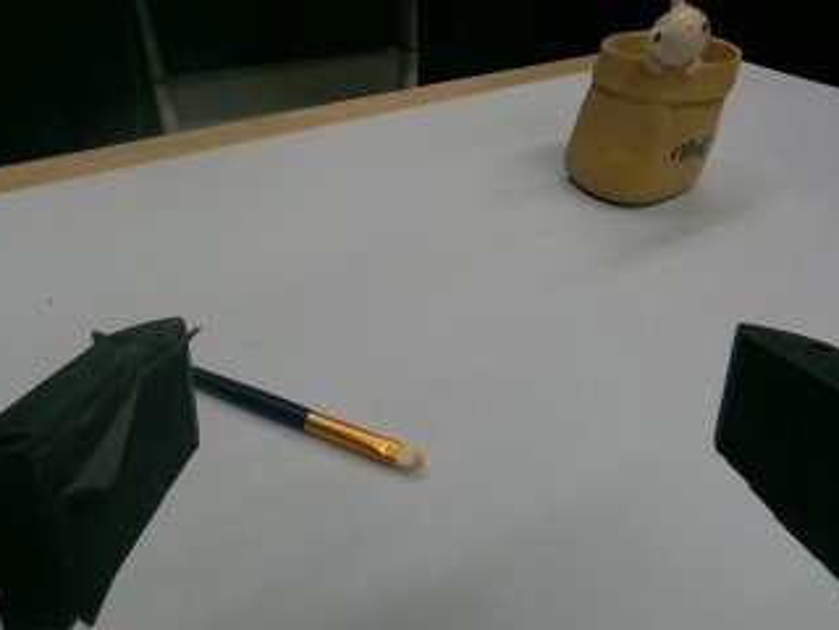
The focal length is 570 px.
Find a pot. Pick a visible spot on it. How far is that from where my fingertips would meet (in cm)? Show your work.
Where the fingertips would meet: at (447, 353), depth ≈ 11.4 cm
Pot: at (648, 124), depth ≈ 29.9 cm
Forward = object depth − fingertip depth = 29.9 − 11.4 = 18.5 cm
Right of the fingertips ≈ 12.2 cm
Down from the fingertips ≈ -10.8 cm
Total distance = √(forward² + right² + down²) = √(18.5² + 12.2² + (-10.8)²) = 24.7 cm
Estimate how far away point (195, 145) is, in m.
0.437
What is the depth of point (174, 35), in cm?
147.1
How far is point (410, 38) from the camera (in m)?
1.636
